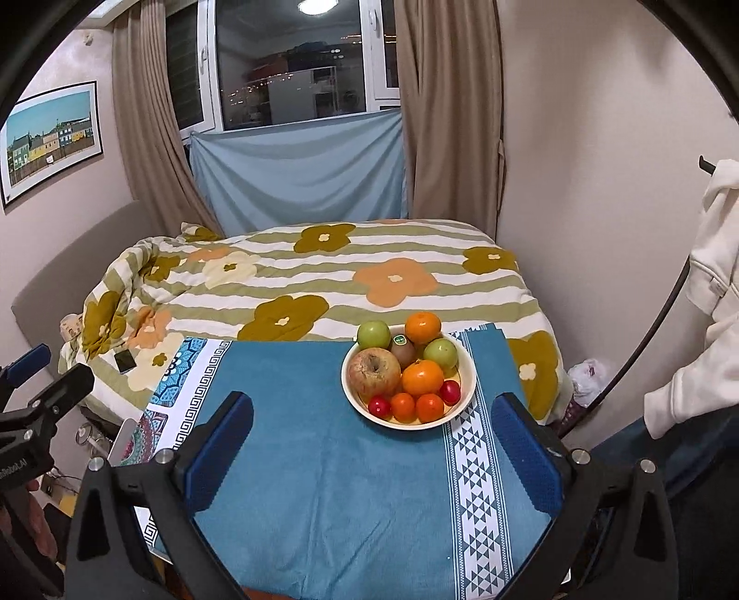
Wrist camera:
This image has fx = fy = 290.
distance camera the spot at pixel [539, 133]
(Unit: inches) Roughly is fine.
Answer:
about 33 inches
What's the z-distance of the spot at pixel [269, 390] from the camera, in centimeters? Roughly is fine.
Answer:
about 43 centimeters
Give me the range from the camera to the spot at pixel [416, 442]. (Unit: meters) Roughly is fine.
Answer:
about 0.35 meters
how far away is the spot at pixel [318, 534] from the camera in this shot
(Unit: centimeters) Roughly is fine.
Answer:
about 26 centimeters
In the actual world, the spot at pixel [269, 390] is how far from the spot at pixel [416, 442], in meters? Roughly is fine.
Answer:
about 0.25 meters
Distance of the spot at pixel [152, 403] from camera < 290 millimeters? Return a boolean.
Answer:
false
